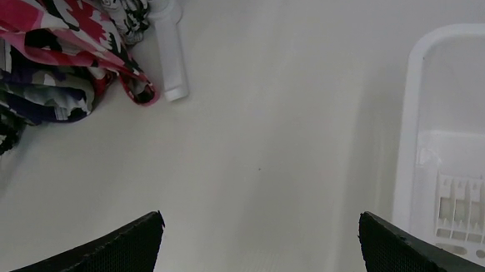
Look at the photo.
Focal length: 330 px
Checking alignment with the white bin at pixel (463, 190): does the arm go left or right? Right
